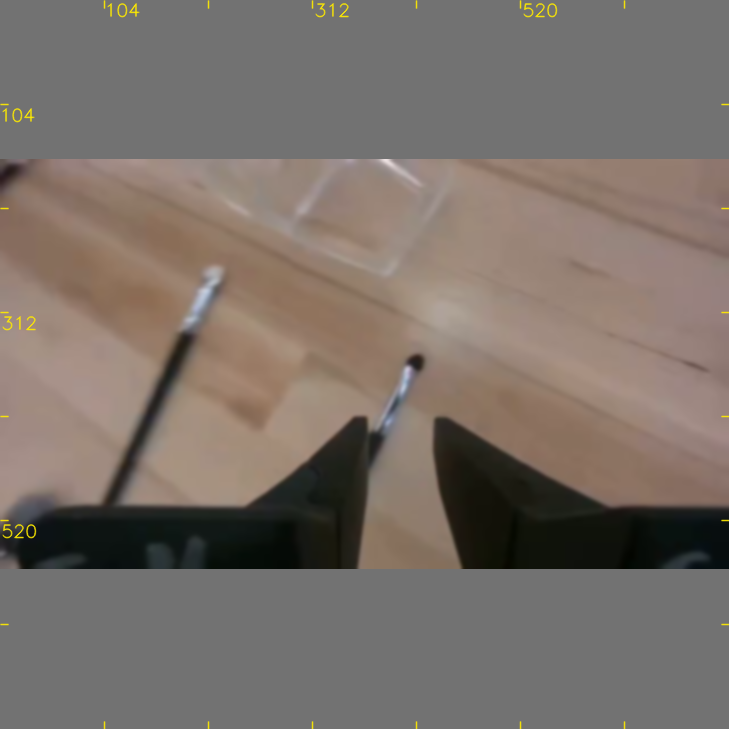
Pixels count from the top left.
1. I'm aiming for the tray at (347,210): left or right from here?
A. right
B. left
B
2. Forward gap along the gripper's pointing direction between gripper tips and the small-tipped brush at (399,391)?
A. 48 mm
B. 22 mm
A
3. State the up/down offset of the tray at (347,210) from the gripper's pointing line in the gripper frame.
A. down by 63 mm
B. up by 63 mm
B
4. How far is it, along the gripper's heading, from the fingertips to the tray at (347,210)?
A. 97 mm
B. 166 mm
A
